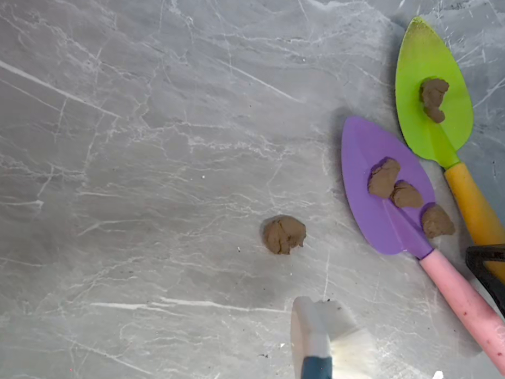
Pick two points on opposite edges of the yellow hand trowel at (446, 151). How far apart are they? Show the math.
True size ≈ 16.7 cm
Endpoints: (410, 24), (471, 239)
Apparent size = √((471 - 410)² + (239 - 24)²) = 223 px
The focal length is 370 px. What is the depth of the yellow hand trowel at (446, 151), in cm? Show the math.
Distance = focal length × true size / apparent size = 370 × 16.7 / 223 = 27.7 cm
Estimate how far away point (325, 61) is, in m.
0.284
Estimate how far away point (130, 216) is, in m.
0.239
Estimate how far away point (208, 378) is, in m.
0.243
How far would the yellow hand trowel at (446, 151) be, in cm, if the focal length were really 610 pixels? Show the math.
Distance = focal length × true size / apparent size = 610 × 16.7 / 223 = 45.7 cm
